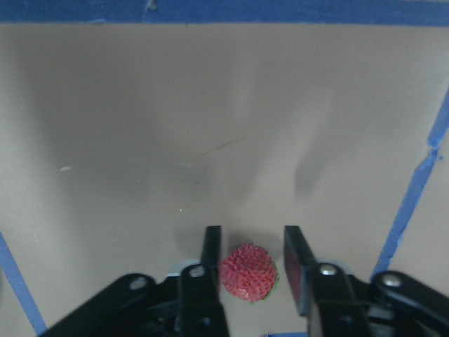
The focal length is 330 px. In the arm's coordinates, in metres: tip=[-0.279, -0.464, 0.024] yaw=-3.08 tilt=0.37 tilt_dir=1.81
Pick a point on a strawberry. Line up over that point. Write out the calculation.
Strawberry: pixel (248, 272)
Where the gripper would land: (247, 208)
Error right in the image ≈ -0.002 m
Error up in the image ≈ -0.022 m
Image right, in the arm's axes = (cos(yaw), sin(yaw)) = (cos(-3.08), sin(-3.08)) = (-0.998, -0.062)
Image up, in the arm's axes = (-sin(yaw), cos(yaw)) = (0.062, -0.998)
Move = error right * image right + error up * image up = -0.002 * (-0.998, -0.062) + (-0.022) * (0.062, -0.998) = (0.001, 0.022) m
New position = tip + move = (-0.279, -0.464) + (0.001, 0.022) = (-0.278, -0.442) m
Distance to move = sqrt(0.001^2 + 0.022^2) = 0.022 m
Already lined up (within 0.02 m)? 0.022 >= 0.02, so no
